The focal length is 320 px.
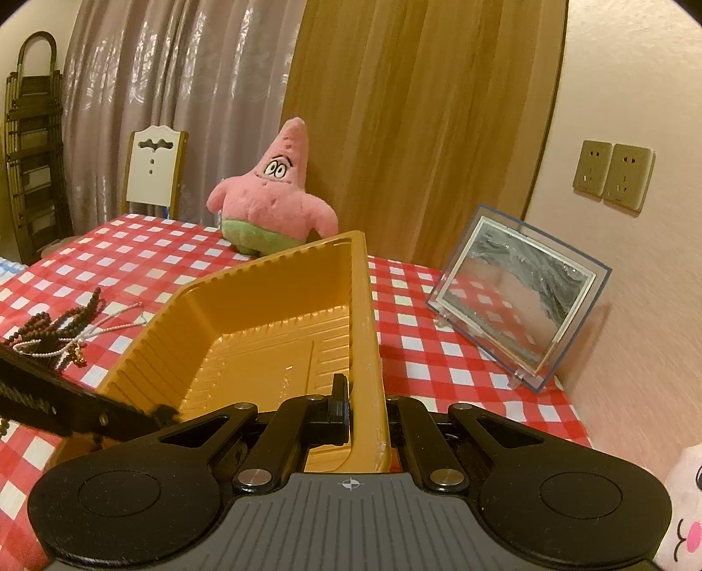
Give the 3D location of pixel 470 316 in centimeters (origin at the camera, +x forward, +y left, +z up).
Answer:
(42.3, -16.2, -1.8)

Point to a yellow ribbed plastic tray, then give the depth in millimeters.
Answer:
[246, 307], 299 millimeters

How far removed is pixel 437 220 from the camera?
59.7 centimetres

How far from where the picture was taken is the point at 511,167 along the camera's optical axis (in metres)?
0.532

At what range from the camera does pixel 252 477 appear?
54mm

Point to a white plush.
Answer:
[684,518]

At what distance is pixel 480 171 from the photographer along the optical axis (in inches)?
21.44

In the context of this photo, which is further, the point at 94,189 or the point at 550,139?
the point at 94,189

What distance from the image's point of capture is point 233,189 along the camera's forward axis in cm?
50.1

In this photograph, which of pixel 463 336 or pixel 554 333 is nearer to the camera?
pixel 554 333

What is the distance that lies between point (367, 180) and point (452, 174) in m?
0.157

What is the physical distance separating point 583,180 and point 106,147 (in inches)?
79.80

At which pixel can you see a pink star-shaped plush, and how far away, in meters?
(276,197), 0.483 meters

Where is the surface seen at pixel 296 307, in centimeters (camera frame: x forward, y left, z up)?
(29.7, 4.9, -0.3)

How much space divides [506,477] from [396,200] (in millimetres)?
582

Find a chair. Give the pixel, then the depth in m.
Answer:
[151,167], 1.268 m

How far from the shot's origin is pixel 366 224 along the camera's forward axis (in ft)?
2.008

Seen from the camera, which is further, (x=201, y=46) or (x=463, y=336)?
(x=201, y=46)

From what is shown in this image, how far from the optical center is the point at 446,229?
604 mm

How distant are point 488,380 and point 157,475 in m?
0.375

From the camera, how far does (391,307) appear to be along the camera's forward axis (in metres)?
0.476
